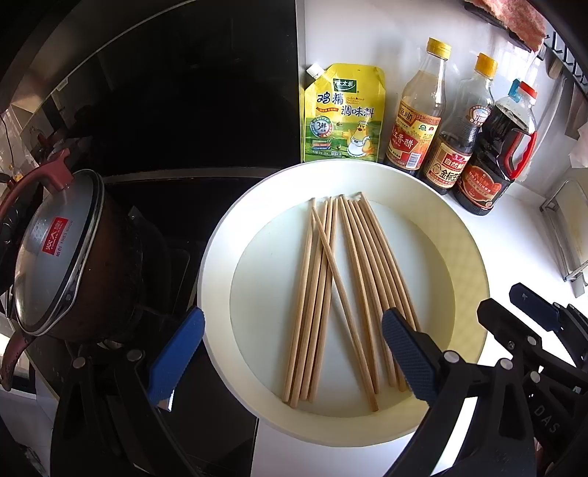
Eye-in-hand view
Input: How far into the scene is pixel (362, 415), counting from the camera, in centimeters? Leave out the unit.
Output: 16.2
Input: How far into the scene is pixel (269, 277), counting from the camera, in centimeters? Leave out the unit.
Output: 23.9
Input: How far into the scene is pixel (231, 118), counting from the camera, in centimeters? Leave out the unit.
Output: 27.0
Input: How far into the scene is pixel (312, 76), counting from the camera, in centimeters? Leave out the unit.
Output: 26.2
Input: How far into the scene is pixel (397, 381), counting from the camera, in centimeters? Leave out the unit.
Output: 17.8
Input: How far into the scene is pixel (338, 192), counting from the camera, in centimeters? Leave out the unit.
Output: 28.4
